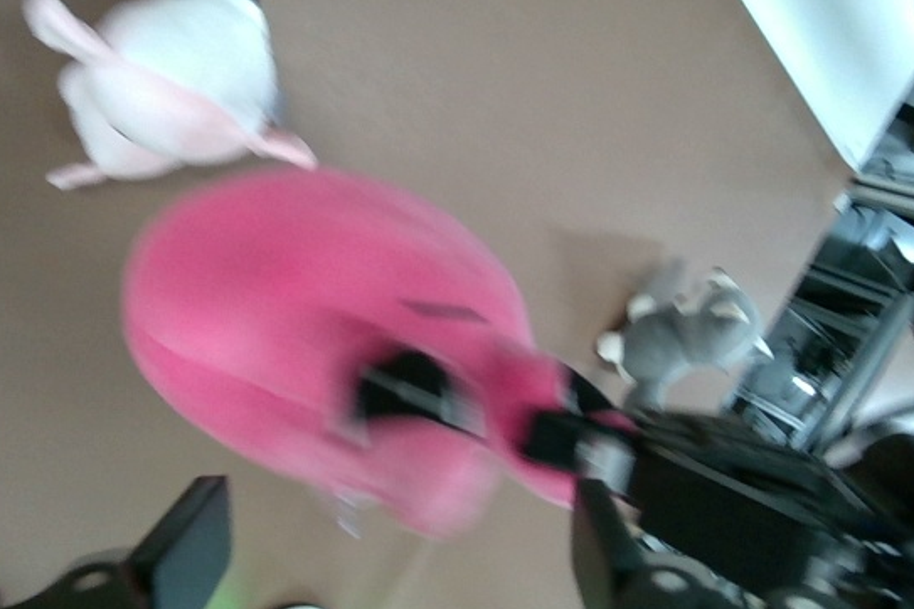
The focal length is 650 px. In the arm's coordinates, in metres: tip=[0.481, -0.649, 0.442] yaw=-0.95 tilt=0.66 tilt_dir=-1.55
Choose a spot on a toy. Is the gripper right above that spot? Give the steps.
Toy: pixel (169, 88)
Where the gripper would land: (228, 305)
Gap right in the image ≈ 0.018 m (measured parallel to the ground, though from here the point appears left of the landing spot)
Gap up in the image ≈ 0.070 m
Image right, in the arm's axes = (cos(yaw), sin(yaw)) = (cos(-0.95), sin(-0.95)) = (0.582, -0.813)
Image up, in the arm's axes = (-sin(yaw), cos(yaw)) = (0.813, 0.582)
Move = gap right · image right + gap up · image up = 0.018 · (0.582, -0.813) + 0.070 · (0.813, 0.582) = (0.067, 0.026) m
New position = tip + move = (0.481, -0.649) + (0.067, 0.026) = (0.548, -0.623) m
Length of the move = √(0.067² + 0.026²) = 0.072 m
Lined up (within 0.02 m)? 0.072 ≥ 0.02, so no
